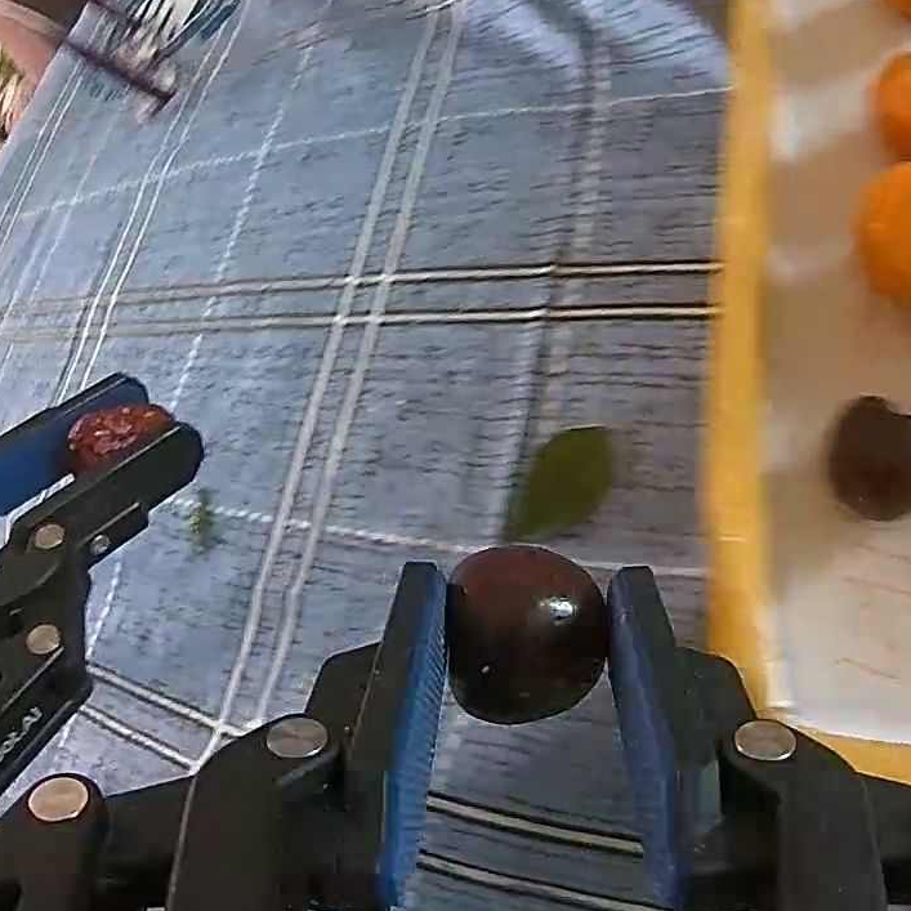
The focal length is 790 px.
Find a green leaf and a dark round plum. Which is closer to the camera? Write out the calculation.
Green leaf: at (563, 482), depth ≈ 21.3 cm
Dark round plum: at (527, 634), depth ≈ 11.5 cm
Comparison: 11.5 < 21.3
Answer: dark round plum
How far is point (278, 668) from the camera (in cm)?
22.4
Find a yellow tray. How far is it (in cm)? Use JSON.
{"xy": [731, 267], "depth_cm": 17.2}
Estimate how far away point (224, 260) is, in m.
0.31
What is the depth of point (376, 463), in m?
0.24
